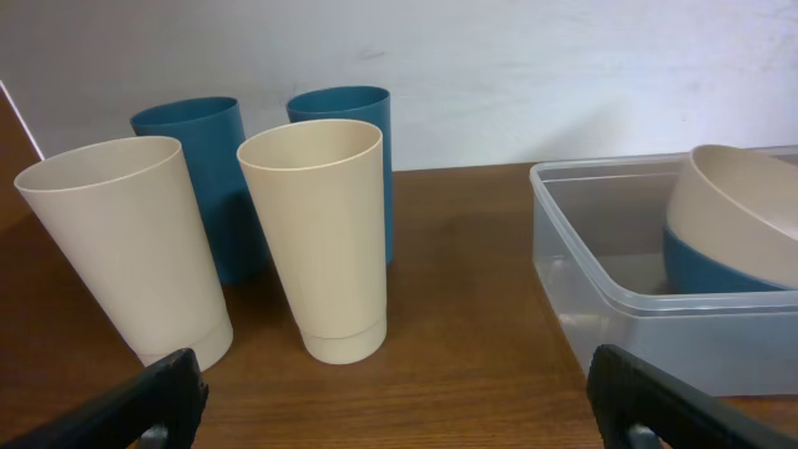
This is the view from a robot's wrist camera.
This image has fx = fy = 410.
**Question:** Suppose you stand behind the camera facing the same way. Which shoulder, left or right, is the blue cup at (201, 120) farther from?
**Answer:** Right.

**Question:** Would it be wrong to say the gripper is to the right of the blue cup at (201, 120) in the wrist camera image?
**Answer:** No.

